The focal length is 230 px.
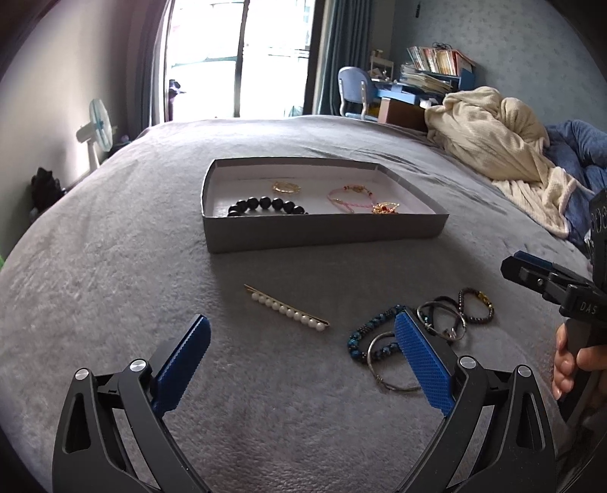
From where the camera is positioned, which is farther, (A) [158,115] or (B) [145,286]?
(A) [158,115]

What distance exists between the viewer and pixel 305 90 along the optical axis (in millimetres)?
2153

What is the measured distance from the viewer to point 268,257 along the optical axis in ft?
0.663

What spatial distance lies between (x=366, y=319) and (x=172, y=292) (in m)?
0.145

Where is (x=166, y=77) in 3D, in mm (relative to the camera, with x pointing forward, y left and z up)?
(1713, 1515, 1916)

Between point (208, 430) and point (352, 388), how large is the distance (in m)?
0.081

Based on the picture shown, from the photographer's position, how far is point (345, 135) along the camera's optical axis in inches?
30.78

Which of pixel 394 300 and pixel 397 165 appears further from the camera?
pixel 397 165

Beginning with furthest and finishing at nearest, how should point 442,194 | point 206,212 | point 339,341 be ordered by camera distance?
point 442,194 → point 206,212 → point 339,341

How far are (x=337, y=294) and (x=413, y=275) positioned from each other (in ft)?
0.284

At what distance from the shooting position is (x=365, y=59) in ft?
5.822

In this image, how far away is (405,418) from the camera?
9.2cm

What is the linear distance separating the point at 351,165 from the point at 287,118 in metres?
0.746

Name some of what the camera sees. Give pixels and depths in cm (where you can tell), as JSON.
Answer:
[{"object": "gold chain", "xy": [286, 186]}, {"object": "tray", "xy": [323, 231], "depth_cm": 21.5}, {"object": "blue beaded bracelet", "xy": [370, 330]}, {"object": "pink cord bracelet", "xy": [349, 197]}, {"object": "black bead bracelet", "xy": [265, 204]}, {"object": "plain grey bedspread", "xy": [113, 265], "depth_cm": 16.2}]

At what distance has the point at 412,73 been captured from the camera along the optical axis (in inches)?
40.99

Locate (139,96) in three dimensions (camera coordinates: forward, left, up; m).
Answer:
(1.461, 1.584, 1.494)

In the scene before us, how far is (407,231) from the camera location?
0.251 m

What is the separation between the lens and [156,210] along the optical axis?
0.819 feet
